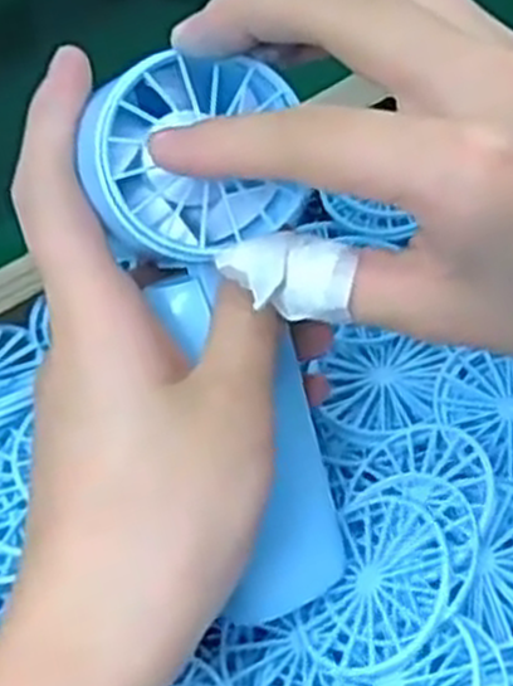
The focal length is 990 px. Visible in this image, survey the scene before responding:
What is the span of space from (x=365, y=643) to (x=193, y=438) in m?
0.10

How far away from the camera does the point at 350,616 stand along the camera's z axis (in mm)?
297

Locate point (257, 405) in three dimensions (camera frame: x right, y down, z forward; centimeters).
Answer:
(0.1, 1.5, 24.8)

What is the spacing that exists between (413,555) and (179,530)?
97mm

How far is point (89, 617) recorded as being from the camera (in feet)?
0.71

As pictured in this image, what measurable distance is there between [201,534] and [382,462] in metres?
0.11

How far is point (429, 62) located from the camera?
207 millimetres

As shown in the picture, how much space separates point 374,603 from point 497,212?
0.455 ft

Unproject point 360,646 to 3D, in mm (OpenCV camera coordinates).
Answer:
(30, 85, 292)

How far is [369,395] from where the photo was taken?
0.34 m

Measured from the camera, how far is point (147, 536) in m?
0.22

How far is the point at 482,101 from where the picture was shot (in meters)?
0.20

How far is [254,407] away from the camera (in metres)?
0.25

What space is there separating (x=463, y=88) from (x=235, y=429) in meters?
0.10

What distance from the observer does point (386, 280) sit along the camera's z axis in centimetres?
23.1

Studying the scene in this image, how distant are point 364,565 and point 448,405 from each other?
6.1cm

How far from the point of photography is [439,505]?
0.30 meters

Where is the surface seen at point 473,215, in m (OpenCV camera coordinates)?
(0.045, -0.026, 0.202)
